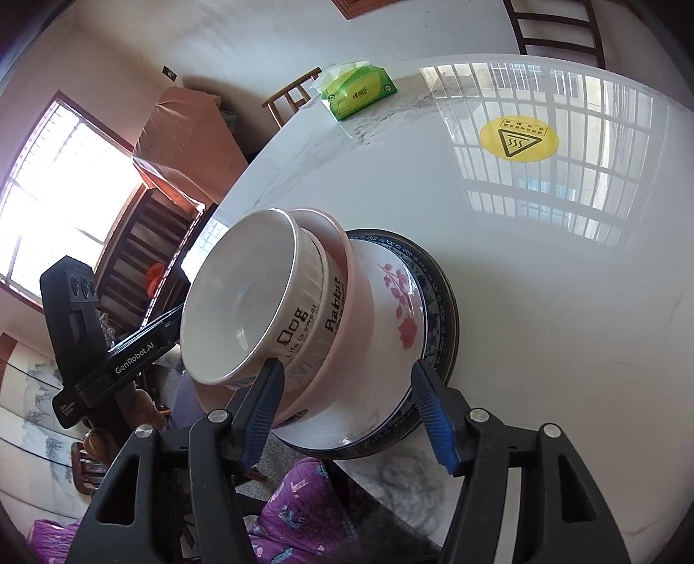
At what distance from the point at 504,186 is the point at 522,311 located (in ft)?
0.418

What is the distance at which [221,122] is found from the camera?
5.487 ft

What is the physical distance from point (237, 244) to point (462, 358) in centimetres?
17.8

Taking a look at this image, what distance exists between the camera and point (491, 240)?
19.9cm

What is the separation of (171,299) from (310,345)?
254.8 centimetres

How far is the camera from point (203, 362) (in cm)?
14.2

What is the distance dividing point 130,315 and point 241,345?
10.005ft

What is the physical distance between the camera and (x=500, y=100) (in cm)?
25.3

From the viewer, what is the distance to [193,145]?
161.2 cm

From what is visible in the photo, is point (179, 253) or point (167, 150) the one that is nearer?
point (167, 150)

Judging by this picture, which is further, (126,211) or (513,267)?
(126,211)

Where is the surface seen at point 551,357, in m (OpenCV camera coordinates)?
(0.141, 0.043, 0.140)

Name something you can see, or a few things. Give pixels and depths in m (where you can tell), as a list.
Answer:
- pink bowl (351,277)
- dark blue-rimmed plate (446,303): 0.171 m

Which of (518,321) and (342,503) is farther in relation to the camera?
(342,503)

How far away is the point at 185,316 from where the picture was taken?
158mm

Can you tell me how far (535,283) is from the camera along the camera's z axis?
16.6 centimetres

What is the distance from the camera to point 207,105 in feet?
5.020

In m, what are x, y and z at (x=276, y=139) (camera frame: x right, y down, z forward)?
(-0.178, -0.402, 0.587)
